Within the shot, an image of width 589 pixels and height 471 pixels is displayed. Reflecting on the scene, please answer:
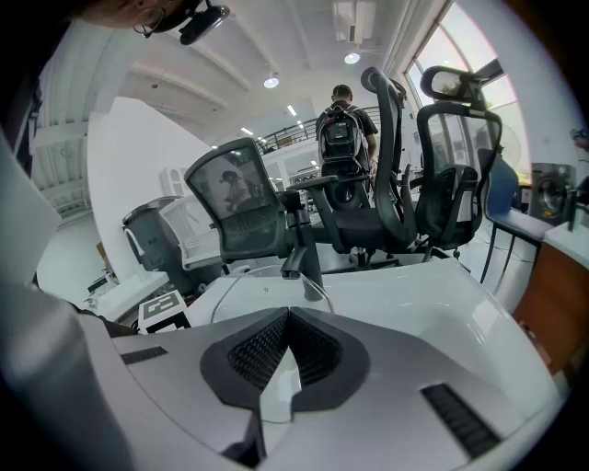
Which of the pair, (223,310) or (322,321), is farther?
(223,310)

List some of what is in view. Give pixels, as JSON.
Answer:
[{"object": "backpack", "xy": [342, 128]}]

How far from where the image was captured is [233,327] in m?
0.070

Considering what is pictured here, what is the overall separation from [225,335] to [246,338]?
0.012m

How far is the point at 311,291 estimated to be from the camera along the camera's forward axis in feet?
0.878

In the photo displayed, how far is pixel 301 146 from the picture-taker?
5.214 meters

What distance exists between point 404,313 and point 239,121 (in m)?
6.567

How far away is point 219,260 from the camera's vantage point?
38.41 inches

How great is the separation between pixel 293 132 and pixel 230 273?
6248 mm

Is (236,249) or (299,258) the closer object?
(299,258)

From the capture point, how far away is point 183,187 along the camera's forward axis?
2.199 m

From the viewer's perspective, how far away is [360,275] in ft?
0.958

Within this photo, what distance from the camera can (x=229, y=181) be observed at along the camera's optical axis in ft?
2.047

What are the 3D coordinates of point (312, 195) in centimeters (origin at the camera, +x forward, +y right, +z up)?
(56.7, 9.1, 18.3)

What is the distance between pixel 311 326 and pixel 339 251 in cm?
56.2

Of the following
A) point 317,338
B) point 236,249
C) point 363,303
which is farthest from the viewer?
point 236,249

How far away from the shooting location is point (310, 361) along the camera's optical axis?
75 mm

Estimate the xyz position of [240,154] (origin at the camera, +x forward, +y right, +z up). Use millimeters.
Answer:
(527, -217, 367)
